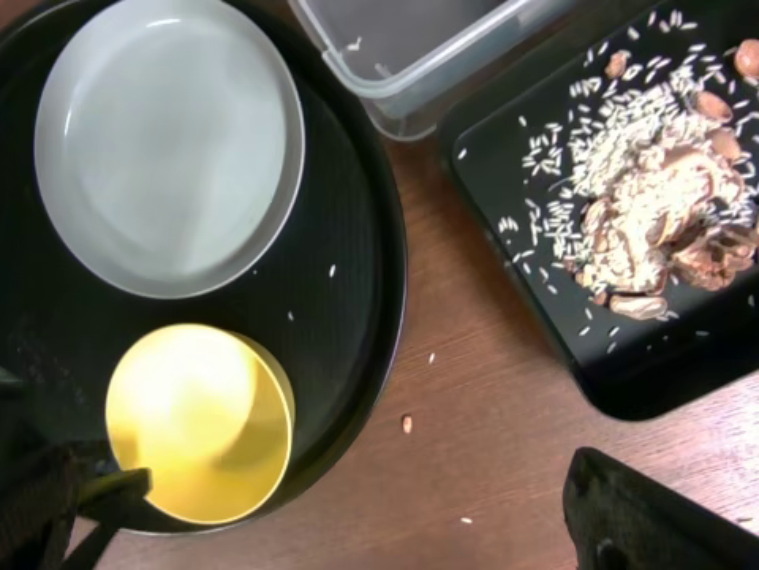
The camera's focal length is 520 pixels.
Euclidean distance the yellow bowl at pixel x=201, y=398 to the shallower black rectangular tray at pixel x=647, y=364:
0.267 m
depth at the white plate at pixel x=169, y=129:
0.332 m
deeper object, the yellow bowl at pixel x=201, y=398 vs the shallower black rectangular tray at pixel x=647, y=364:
the yellow bowl
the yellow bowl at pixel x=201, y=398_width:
0.118 m
